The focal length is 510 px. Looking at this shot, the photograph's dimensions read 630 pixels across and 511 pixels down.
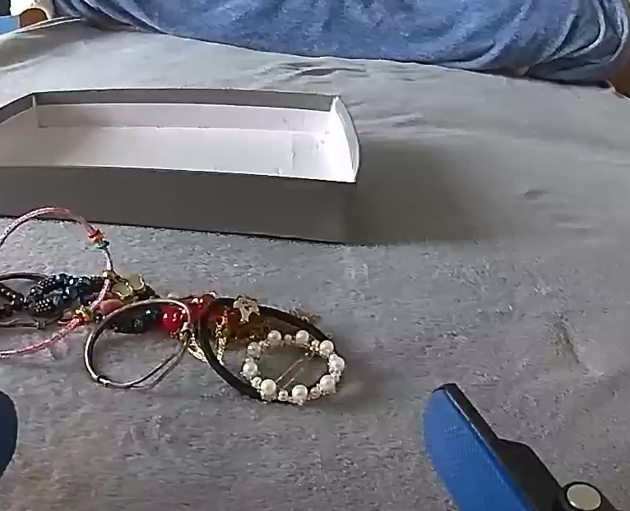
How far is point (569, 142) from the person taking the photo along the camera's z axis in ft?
1.789

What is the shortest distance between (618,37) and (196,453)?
1.076 meters

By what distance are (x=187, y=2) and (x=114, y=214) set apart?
87.7 centimetres

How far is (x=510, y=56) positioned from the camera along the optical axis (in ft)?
2.887

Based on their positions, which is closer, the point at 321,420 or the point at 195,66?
the point at 321,420

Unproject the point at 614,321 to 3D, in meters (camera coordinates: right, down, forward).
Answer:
(0.169, 0.035, 0.244)

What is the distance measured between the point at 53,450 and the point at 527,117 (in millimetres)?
655

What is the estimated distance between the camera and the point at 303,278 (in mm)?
256

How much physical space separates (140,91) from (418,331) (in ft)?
1.099

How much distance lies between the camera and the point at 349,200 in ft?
0.892

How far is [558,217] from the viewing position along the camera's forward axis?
353 mm

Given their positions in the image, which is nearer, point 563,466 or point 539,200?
point 563,466

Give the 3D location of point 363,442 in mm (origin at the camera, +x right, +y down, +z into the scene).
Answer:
(19, 65, 168)

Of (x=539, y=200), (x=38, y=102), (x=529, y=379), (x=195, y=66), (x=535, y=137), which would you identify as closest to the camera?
(x=529, y=379)

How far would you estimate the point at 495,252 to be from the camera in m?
0.296

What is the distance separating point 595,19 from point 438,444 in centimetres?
103.2

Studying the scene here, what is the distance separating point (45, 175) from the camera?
0.259m

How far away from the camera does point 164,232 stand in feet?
0.913

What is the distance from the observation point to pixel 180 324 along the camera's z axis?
0.202m

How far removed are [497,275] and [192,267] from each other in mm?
168

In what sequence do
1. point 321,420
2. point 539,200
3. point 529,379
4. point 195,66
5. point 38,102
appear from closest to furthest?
point 321,420
point 529,379
point 539,200
point 38,102
point 195,66

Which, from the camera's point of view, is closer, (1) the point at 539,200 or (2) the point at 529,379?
(2) the point at 529,379

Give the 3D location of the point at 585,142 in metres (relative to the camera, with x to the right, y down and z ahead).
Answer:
(0.341, -0.135, 0.553)
